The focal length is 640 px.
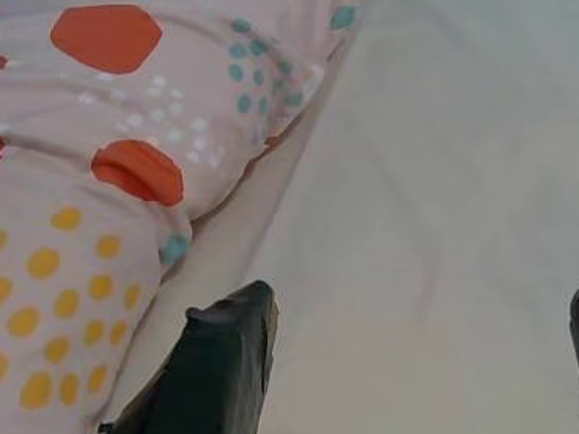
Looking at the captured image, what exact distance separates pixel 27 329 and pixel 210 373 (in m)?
0.28

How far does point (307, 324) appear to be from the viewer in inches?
17.17

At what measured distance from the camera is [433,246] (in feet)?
1.57

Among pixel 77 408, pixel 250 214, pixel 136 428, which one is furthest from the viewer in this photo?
pixel 250 214

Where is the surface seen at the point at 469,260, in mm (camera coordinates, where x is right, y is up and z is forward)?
(135, -32, 467)

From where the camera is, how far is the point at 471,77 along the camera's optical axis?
62.1 centimetres

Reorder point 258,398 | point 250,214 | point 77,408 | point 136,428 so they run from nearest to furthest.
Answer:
point 136,428 → point 258,398 → point 77,408 → point 250,214

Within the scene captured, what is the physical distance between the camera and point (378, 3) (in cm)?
72.3

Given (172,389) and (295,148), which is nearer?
(172,389)

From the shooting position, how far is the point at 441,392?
0.40m

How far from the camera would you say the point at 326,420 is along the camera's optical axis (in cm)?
38.9

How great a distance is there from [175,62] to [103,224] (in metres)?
0.13

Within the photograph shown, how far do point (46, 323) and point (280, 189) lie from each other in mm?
238

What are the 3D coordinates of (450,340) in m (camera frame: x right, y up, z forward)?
(0.109, -0.084, 0.421)

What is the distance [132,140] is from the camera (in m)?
0.40

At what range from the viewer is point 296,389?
0.40 meters

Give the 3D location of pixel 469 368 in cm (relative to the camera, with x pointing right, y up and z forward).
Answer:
(11.8, -10.0, 40.7)

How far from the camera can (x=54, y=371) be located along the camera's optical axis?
329mm

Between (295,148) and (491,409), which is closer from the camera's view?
(491,409)

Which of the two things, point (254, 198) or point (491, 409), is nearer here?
point (491, 409)

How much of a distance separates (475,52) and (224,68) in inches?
12.48

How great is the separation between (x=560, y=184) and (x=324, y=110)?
0.726 ft

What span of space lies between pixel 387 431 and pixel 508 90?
0.37 meters
